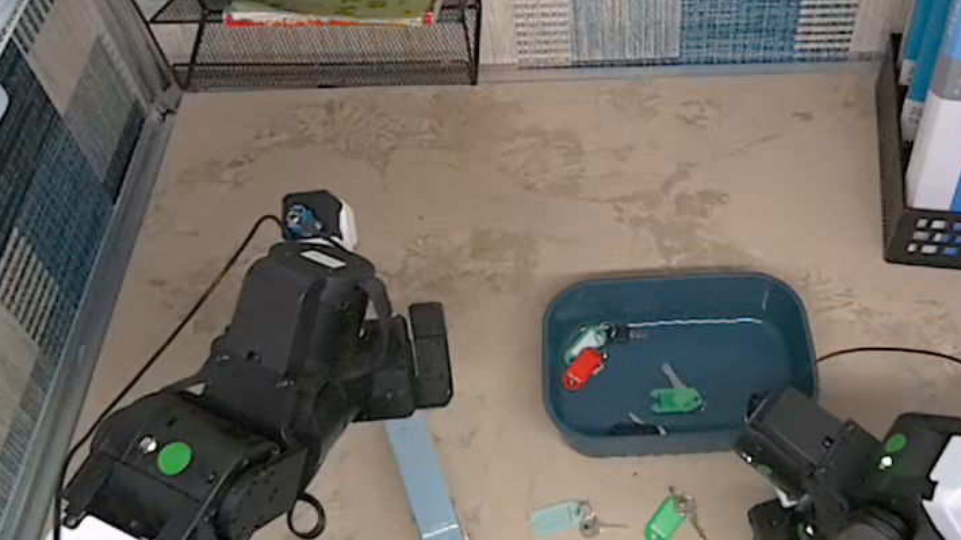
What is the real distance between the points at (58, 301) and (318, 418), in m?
0.653
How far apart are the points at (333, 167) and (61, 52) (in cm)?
30.1
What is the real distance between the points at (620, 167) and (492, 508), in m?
0.403
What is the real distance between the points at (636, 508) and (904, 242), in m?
0.378
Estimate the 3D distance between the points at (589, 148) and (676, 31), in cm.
18.7
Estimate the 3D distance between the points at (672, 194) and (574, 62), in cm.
24.2
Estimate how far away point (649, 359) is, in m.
0.987
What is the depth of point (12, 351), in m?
0.968
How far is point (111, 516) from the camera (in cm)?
45.9
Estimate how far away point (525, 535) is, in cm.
88.9
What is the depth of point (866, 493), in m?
0.630
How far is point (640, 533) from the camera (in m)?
0.890
